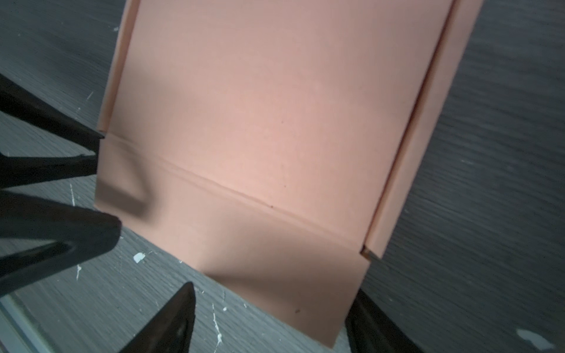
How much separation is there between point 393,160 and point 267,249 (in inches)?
2.24

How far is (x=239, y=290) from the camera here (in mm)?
84

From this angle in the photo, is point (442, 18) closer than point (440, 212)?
Yes

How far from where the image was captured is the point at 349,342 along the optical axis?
87 mm

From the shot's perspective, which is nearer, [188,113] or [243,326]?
[188,113]

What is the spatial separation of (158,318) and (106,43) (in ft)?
0.691

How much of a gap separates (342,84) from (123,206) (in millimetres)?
119

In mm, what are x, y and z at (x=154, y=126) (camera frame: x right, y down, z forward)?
(-64, -24, 95)

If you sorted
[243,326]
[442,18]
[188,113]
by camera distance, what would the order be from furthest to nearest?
[243,326]
[188,113]
[442,18]

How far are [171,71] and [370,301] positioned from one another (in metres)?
0.129

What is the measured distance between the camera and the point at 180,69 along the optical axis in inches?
3.63

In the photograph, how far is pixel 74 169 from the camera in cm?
11.4

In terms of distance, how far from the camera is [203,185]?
8.8 cm

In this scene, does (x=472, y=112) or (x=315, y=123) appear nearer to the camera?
(x=315, y=123)

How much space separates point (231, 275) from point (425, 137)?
0.293 feet

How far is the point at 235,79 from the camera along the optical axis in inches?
3.37

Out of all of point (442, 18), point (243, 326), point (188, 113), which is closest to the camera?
point (442, 18)

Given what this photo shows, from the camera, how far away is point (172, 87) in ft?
0.306

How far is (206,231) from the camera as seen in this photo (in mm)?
87

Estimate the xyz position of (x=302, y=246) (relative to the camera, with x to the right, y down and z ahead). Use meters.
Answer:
(0.007, 0.026, 0.078)

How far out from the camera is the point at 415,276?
0.347 feet

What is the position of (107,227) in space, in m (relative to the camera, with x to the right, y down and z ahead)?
(-0.073, 0.020, 0.078)

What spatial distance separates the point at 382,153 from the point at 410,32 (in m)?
0.040
